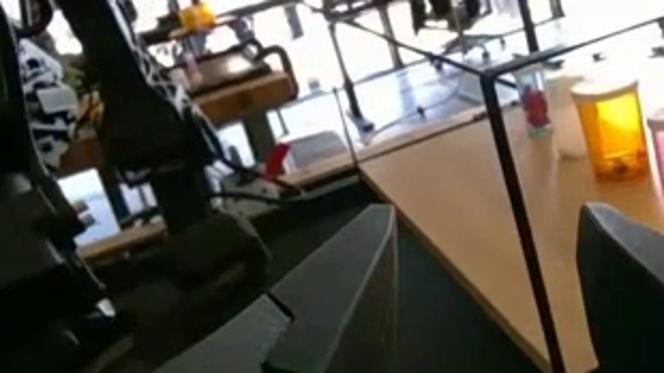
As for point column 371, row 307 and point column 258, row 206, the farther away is point column 258, row 206.
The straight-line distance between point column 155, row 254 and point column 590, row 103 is four hundred sixteen millimetres.
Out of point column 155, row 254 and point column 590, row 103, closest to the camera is point column 590, row 103.
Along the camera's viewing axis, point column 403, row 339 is four hundred seventy-three millimetres out.
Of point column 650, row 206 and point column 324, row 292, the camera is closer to point column 324, row 292.
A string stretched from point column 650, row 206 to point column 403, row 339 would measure one hundred eighty-three millimetres.
